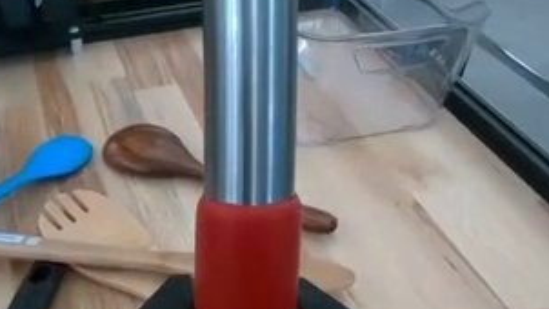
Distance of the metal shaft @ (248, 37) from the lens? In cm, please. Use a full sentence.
The metal shaft @ (248, 37) lies at roughly 8.3 cm from the camera.
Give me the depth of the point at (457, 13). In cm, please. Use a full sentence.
In camera coordinates, the point at (457, 13) has a depth of 51.4 cm.
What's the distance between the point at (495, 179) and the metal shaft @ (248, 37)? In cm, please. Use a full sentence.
The direct distance between the point at (495, 179) and the metal shaft @ (248, 37) works out to 46.4 cm.
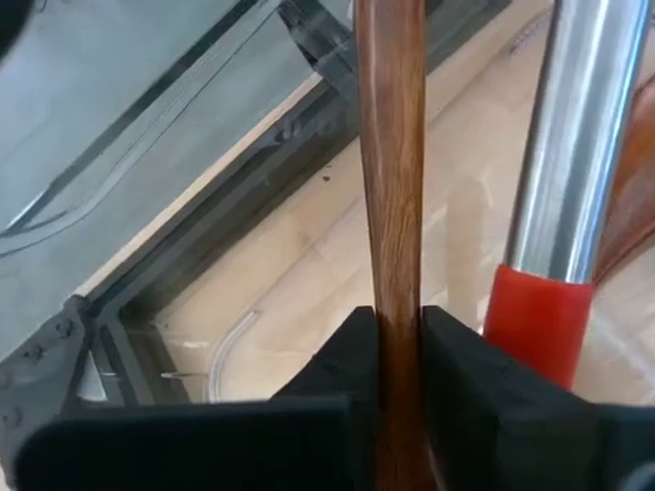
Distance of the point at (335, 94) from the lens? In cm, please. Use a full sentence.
The point at (335, 94) lies at roughly 18.2 cm from the camera.
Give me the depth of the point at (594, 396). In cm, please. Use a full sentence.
In camera coordinates, the point at (594, 396) has a depth of 12.4 cm.
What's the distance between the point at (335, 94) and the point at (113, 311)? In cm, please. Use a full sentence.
The direct distance between the point at (335, 94) and the point at (113, 311) works out to 13.0 cm.
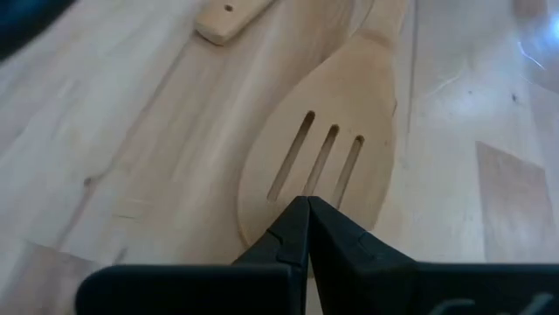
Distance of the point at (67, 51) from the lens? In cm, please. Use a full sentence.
The point at (67, 51) lies at roughly 11.2 cm from the camera.
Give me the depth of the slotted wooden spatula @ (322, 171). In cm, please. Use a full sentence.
In camera coordinates, the slotted wooden spatula @ (322, 171) has a depth of 11.8 cm.
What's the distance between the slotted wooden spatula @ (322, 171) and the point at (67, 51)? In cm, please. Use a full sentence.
The direct distance between the slotted wooden spatula @ (322, 171) and the point at (67, 51) works out to 11.3 cm.
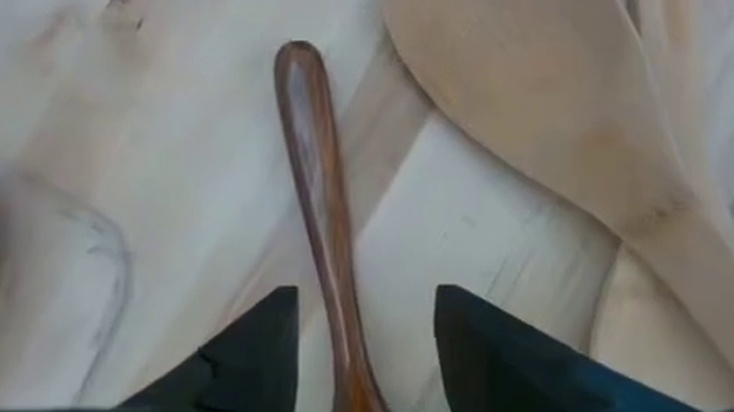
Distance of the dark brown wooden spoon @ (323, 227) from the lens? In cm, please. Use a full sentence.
The dark brown wooden spoon @ (323, 227) lies at roughly 18.0 cm from the camera.
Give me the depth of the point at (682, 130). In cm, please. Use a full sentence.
In camera coordinates, the point at (682, 130) has a depth of 18.3 cm.
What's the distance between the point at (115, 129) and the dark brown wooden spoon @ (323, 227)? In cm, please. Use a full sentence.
The direct distance between the point at (115, 129) and the dark brown wooden spoon @ (323, 227) works out to 8.9 cm.
